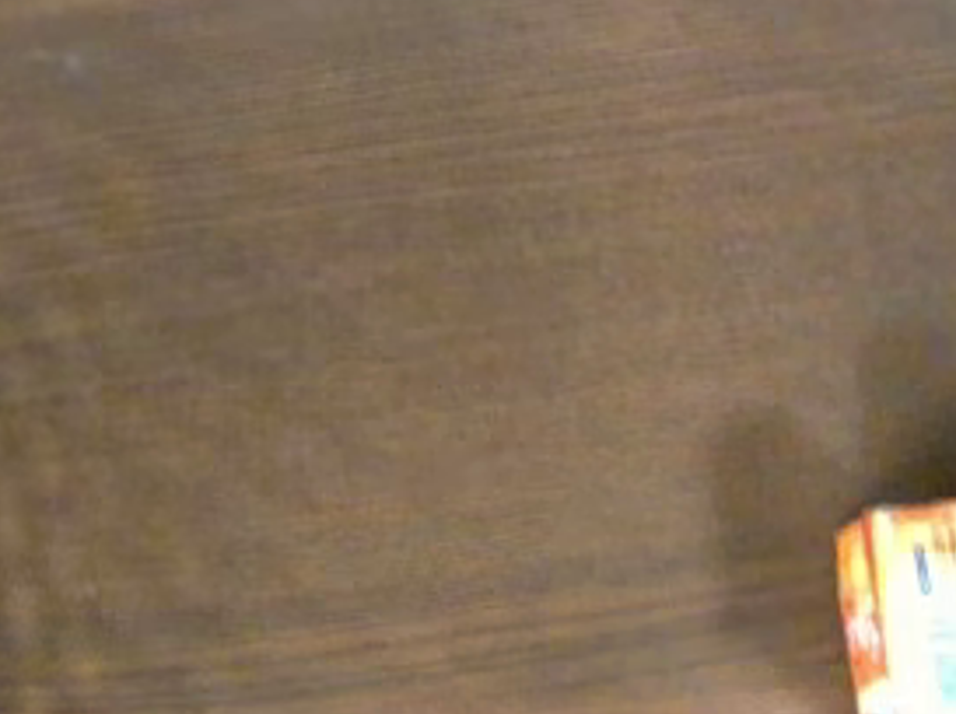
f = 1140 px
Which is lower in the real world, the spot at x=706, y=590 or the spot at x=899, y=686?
The spot at x=706, y=590.
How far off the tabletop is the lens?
Approx. 386 mm.
